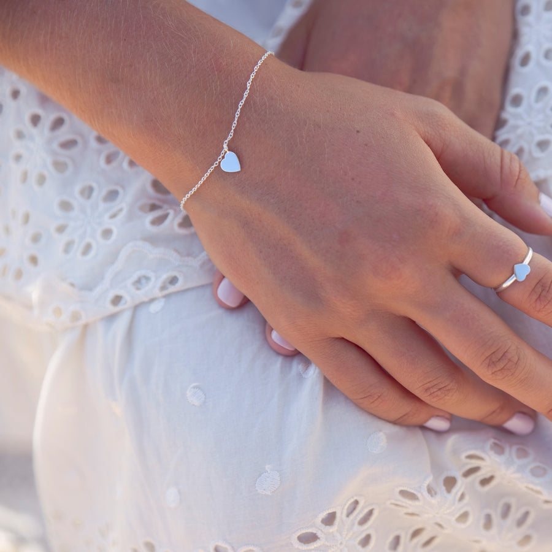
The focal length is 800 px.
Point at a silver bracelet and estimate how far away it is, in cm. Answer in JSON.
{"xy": [226, 153], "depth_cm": 25.3}
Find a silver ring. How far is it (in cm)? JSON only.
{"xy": [517, 272], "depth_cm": 24.2}
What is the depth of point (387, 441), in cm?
25.5
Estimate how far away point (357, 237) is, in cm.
24.3
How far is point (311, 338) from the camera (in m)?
0.254
